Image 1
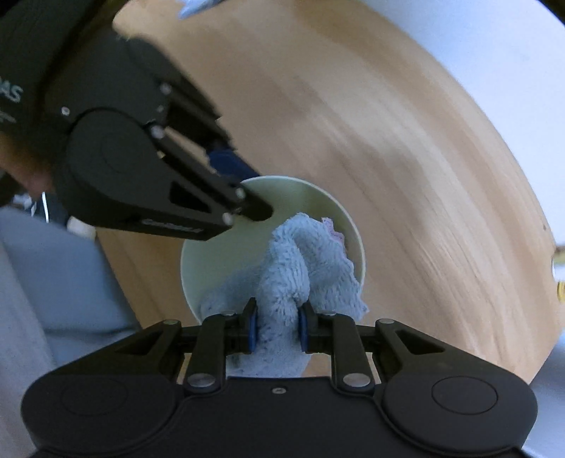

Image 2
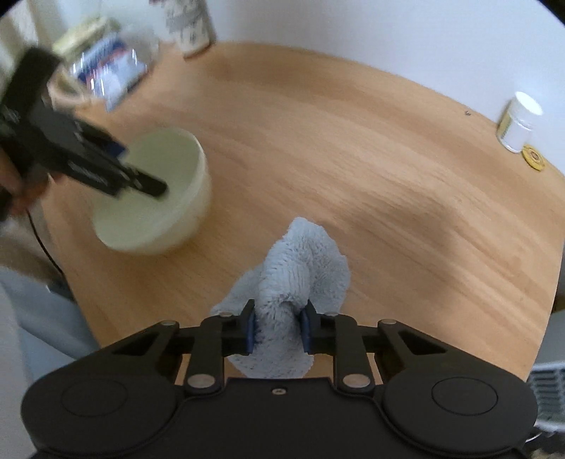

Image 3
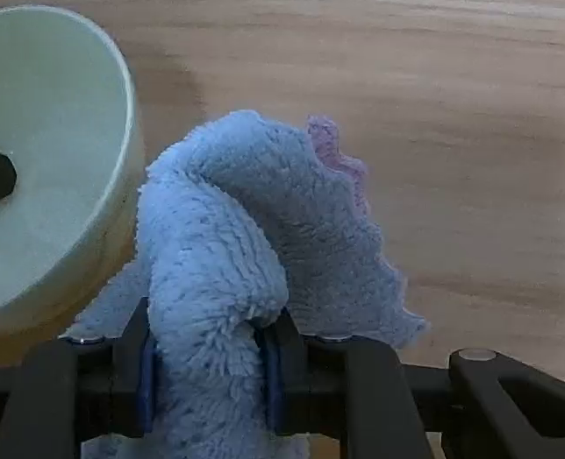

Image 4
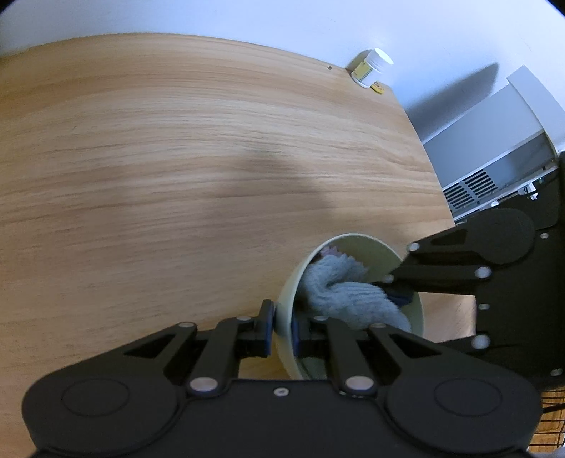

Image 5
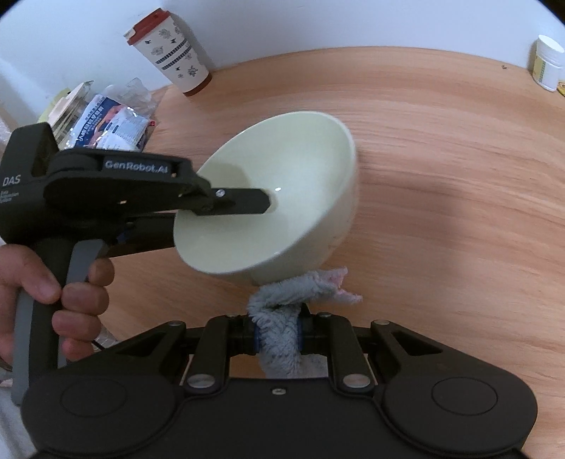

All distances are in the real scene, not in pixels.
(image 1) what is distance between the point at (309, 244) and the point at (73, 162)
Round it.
11 centimetres
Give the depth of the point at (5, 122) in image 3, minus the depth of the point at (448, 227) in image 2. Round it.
4 centimetres
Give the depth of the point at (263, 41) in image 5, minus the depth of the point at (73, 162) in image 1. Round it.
27 centimetres
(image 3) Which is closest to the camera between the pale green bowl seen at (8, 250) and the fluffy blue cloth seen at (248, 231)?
the fluffy blue cloth
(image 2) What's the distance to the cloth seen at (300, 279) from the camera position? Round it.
12 centimetres
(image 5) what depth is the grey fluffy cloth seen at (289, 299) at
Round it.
11 centimetres
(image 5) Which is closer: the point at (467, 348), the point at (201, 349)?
the point at (201, 349)
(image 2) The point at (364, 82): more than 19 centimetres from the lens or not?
yep
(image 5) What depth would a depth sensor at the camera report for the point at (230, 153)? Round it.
18 centimetres
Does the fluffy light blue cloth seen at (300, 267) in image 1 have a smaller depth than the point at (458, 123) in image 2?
yep
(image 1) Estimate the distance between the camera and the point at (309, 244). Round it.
13 centimetres
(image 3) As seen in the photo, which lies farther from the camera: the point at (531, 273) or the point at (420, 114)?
the point at (420, 114)
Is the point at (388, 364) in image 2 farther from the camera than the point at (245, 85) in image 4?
nope
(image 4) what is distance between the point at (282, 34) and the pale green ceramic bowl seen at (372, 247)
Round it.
31 centimetres
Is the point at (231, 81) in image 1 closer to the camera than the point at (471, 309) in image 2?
nope
